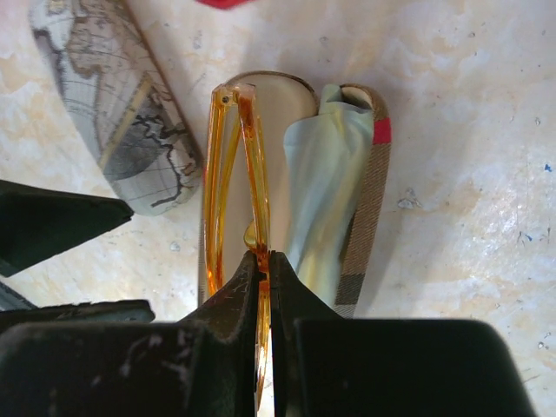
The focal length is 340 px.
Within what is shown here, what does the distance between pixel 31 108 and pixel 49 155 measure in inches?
1.57

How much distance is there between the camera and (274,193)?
0.655 ft

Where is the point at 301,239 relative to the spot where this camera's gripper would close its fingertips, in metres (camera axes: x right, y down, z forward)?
(0.017, -0.004, 0.047)

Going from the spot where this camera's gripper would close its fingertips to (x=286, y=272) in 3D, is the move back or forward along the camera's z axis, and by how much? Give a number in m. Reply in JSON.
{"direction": "back", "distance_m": 0.034}

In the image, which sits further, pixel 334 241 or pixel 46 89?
pixel 46 89

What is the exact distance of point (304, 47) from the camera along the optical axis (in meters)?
0.18

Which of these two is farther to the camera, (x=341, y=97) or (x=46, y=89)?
(x=46, y=89)

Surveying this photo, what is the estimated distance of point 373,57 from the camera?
16.8 centimetres

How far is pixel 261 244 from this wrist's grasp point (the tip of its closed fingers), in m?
0.02

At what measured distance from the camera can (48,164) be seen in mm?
294

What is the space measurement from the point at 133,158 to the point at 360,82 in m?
0.14

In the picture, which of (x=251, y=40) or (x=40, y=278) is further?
(x=40, y=278)

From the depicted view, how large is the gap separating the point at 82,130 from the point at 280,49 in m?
0.13

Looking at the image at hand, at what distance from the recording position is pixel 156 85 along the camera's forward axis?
0.21 m

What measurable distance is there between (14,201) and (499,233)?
23.7 centimetres

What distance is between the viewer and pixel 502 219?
0.546 feet

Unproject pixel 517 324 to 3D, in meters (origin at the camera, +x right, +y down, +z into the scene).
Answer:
(0.127, 0.060, 0.178)

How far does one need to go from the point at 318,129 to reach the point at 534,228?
116mm

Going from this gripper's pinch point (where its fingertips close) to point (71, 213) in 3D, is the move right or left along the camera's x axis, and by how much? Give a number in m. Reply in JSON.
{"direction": "left", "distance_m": 0.103}

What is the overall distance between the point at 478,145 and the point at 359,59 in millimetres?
72

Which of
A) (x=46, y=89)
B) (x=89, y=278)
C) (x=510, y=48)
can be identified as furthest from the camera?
(x=89, y=278)

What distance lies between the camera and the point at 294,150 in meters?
0.19

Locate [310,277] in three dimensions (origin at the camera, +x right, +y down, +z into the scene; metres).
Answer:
(0.018, 0.036, 0.183)

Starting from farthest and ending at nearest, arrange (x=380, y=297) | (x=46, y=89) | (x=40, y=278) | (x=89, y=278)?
(x=40, y=278) > (x=89, y=278) > (x=46, y=89) > (x=380, y=297)

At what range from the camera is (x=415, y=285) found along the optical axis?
0.19 meters

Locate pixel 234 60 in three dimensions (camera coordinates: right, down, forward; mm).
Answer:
(-26, -88, 198)

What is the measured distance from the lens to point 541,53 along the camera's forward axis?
0.14 metres
